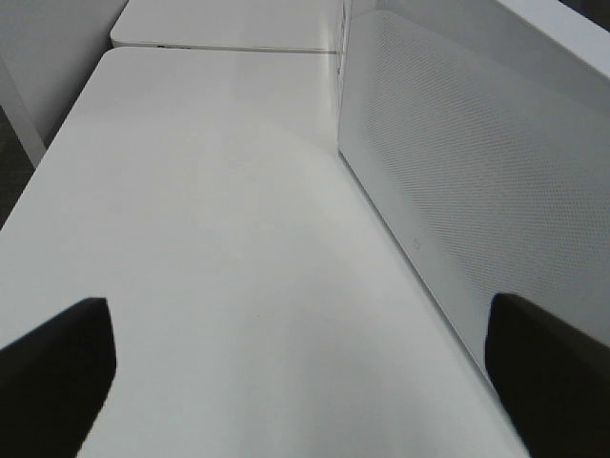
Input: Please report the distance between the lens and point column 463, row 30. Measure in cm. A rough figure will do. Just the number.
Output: 27
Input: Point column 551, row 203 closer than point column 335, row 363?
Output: Yes.
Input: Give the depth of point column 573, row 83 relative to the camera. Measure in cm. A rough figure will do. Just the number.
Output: 20
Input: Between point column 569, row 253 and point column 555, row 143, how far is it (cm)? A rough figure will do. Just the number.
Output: 5
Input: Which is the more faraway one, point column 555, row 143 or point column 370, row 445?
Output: point column 370, row 445
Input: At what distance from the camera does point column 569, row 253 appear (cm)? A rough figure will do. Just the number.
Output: 23
